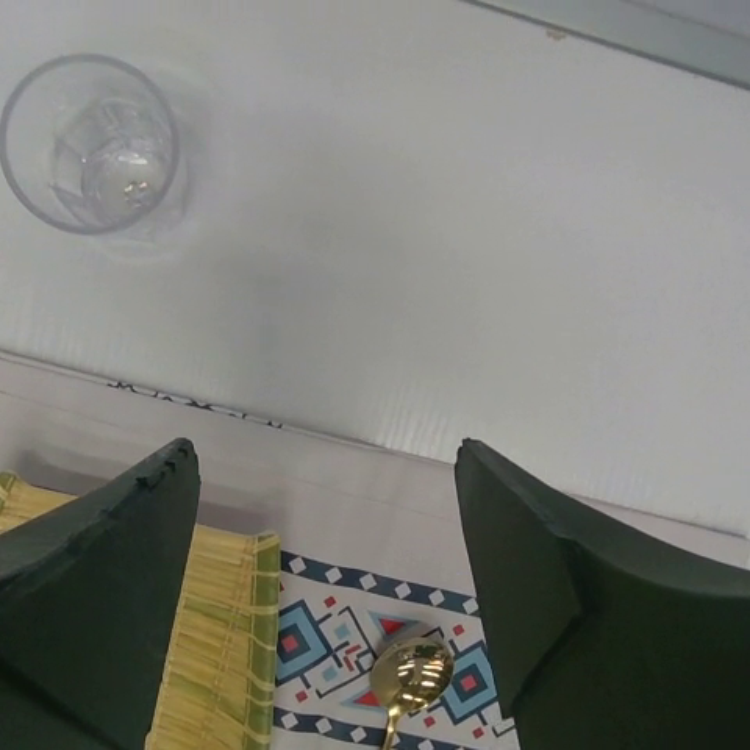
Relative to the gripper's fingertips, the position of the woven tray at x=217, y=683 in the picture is lower.
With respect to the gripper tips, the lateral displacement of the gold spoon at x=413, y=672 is 3.9cm to the right.
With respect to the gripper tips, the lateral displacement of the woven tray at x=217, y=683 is 5.3cm to the left.
